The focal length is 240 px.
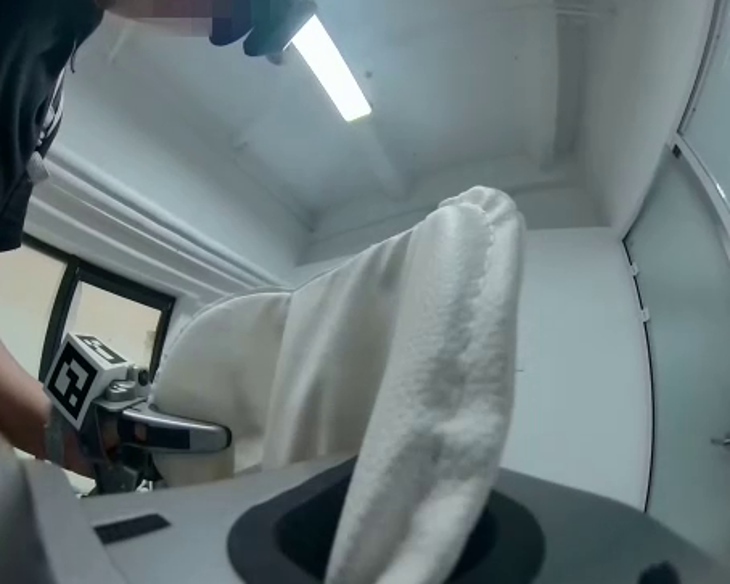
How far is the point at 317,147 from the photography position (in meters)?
2.411

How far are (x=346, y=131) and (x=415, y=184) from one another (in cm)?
97.7

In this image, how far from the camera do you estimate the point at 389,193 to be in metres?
2.698

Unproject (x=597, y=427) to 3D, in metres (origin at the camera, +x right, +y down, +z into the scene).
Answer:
(1.507, 0.826, 1.010)

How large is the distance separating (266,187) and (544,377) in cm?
323.5

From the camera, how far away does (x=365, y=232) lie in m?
2.828

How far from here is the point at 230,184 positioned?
2.302 meters

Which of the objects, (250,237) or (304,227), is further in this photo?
(304,227)

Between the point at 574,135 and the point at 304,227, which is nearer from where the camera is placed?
the point at 574,135

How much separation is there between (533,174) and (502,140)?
0.476 m

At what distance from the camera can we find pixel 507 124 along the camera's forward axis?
6.576 feet

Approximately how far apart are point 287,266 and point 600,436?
3.329 meters

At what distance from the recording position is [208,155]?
207.7cm

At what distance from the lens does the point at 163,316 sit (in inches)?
75.45

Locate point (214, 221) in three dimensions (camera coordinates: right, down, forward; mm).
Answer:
(-1418, -698, 2138)

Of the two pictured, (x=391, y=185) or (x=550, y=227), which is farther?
(x=391, y=185)

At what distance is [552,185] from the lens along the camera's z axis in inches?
80.35
